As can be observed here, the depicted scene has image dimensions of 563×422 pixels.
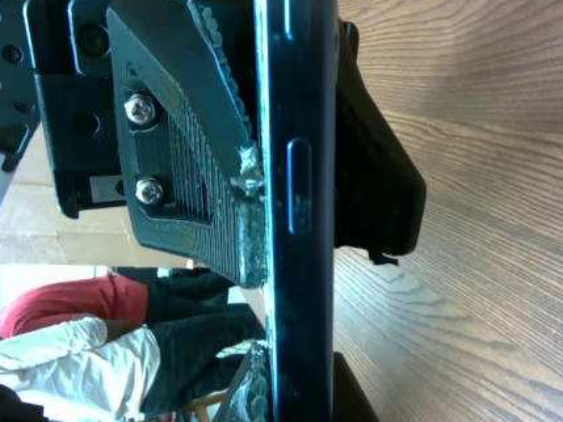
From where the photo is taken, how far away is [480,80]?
36.0 centimetres

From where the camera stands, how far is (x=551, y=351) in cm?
28.9

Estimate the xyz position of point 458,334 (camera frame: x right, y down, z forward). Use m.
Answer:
(0.160, 0.112, 0.370)

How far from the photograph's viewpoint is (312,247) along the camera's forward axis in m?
0.059

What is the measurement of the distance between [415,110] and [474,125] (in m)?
0.084

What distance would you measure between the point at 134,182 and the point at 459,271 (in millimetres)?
333

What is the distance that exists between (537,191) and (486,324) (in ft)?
0.386

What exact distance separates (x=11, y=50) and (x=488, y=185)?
33.2 cm

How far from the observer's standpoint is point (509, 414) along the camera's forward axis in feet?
1.043

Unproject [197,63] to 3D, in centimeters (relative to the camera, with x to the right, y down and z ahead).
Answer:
(-1.7, -3.0, 8.8)

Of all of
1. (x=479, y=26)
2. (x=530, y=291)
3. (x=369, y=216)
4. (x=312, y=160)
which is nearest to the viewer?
(x=312, y=160)

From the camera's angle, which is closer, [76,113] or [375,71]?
[76,113]

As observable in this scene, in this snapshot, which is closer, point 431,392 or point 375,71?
point 431,392

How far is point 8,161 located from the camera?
0.608 feet

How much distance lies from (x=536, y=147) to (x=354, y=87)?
0.926 ft

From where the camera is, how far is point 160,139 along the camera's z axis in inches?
4.27

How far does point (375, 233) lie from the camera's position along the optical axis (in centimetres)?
8.3

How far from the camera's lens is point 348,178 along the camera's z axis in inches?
3.38

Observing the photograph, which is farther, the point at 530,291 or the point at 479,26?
the point at 479,26

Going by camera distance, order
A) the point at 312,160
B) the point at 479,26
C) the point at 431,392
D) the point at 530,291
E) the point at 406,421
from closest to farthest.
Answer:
the point at 312,160, the point at 530,291, the point at 479,26, the point at 431,392, the point at 406,421

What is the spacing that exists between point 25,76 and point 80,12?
0.076m

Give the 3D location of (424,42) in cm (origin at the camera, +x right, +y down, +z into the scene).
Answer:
(14.8, -17.4, 42.9)

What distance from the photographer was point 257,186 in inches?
2.79
